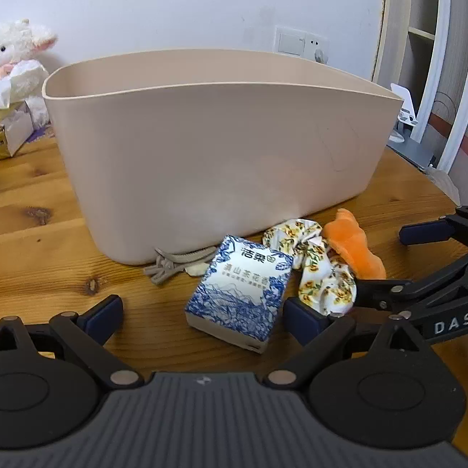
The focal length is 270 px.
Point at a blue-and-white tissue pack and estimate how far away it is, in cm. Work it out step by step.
Location: (235, 291)
Edges: (203, 276), (280, 308)
Apparent span = √((280 - 203)² + (308 - 276)²) = 83 px
Physical span ≈ 4.6 cm
Depth = focal length · physical span / apparent span = 270 · 4.6 / 83 = 15.0 cm
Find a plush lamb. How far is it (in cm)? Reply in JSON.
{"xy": [16, 61], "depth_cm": 30.2}
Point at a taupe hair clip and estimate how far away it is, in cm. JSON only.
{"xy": [175, 265], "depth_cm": 16.7}
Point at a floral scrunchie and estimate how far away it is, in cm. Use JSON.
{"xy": [322, 274], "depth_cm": 15.0}
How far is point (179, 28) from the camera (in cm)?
44.7
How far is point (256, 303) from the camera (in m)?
0.137
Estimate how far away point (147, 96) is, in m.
0.093
